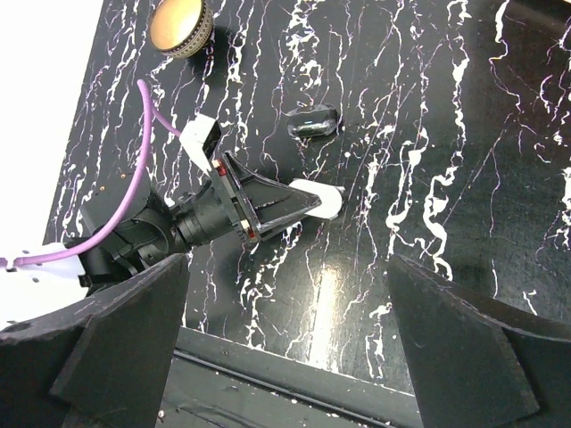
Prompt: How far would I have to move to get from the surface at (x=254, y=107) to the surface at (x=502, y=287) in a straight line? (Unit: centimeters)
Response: Approx. 38.7 centimeters

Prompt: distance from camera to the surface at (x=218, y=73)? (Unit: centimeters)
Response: Approx. 55.7 centimeters

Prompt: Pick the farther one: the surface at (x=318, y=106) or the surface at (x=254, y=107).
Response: The surface at (x=254, y=107)

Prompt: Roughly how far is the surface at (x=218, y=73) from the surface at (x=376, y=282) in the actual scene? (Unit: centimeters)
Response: Approx. 40.5 centimeters

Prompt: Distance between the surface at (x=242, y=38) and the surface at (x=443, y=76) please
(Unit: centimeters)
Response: Approx. 31.7 centimeters

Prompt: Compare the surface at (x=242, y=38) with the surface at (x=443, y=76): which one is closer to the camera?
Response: The surface at (x=443, y=76)

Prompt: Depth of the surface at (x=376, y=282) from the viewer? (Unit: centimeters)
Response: Approx. 39.0 centimeters

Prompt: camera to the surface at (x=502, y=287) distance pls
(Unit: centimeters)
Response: Approx. 33.7 centimeters

